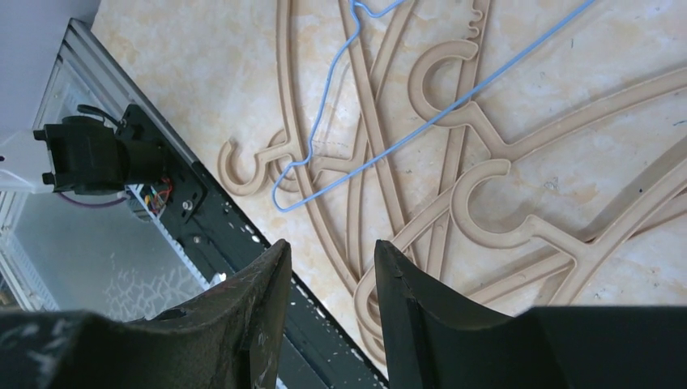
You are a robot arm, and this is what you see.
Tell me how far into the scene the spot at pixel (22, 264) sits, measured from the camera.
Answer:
Around 28.7 inches.
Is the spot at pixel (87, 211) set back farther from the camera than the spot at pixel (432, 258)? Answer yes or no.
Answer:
Yes.
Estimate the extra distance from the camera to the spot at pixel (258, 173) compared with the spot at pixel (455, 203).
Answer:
Around 4.4 inches.
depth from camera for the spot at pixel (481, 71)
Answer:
Around 12.6 inches.
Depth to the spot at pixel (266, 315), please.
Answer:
Around 3.7 inches.
